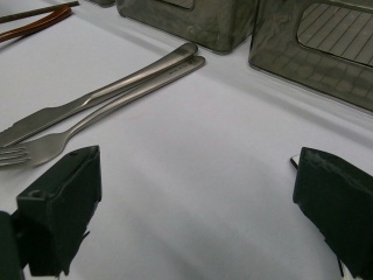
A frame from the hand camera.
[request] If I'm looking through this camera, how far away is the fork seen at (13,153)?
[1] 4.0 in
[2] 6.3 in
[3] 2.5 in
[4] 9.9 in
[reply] 2
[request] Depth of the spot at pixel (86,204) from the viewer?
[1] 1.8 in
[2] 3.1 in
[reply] 2
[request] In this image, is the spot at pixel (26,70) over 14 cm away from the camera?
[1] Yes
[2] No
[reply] 1
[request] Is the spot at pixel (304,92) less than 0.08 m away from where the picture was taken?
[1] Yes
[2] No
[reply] 2
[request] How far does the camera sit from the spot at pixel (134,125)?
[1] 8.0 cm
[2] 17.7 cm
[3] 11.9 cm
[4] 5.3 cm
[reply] 2
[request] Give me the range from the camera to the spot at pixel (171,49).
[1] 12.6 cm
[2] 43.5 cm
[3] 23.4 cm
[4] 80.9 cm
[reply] 3
